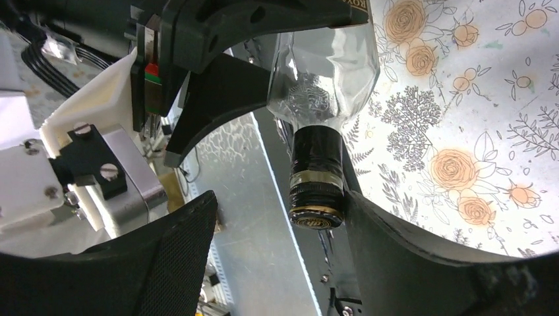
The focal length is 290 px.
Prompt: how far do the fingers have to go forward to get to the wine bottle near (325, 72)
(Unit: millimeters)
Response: The forward distance from the fingertips along the tool axis to the wine bottle near (325, 72) is 66 millimeters.

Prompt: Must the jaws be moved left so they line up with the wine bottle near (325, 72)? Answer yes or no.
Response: no

